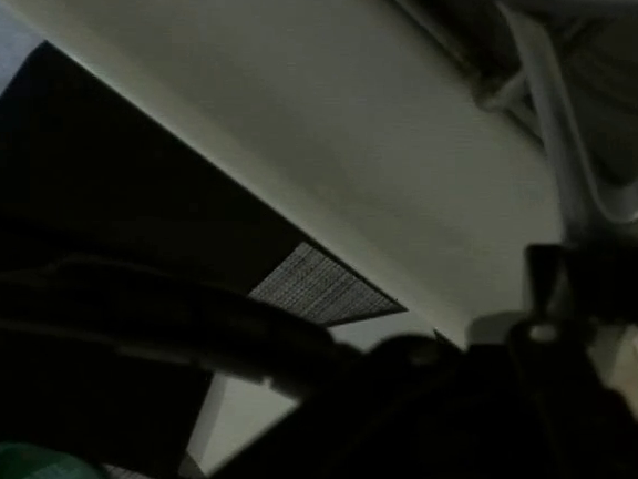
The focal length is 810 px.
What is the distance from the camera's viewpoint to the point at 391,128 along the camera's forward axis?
247mm

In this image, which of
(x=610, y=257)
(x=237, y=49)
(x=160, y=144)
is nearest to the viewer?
(x=610, y=257)

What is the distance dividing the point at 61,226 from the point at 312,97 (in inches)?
11.93

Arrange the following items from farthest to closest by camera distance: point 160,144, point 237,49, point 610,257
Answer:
point 160,144 > point 237,49 > point 610,257

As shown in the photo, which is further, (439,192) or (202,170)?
(202,170)

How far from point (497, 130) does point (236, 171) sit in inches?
3.16

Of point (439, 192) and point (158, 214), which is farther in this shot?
point (158, 214)

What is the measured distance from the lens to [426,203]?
0.257 m

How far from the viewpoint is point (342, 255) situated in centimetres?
26.7

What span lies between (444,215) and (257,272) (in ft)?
0.822

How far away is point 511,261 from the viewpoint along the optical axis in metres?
0.266

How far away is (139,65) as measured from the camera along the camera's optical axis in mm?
244

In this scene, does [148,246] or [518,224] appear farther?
[148,246]

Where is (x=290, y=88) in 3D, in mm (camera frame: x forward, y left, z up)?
(244, 7, 44)

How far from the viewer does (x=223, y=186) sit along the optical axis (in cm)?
46.6

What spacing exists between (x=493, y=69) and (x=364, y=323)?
0.284 meters

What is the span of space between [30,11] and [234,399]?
1.165 feet

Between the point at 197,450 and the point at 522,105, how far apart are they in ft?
1.366

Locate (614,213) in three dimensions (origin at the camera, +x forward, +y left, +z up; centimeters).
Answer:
(15.3, -5.8, 0.5)

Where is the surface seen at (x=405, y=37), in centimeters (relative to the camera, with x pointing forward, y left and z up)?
(23.6, -2.5, 5.9)

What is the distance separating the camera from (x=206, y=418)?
0.565 m

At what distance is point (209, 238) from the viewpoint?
49.0 cm

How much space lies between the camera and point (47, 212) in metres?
0.505
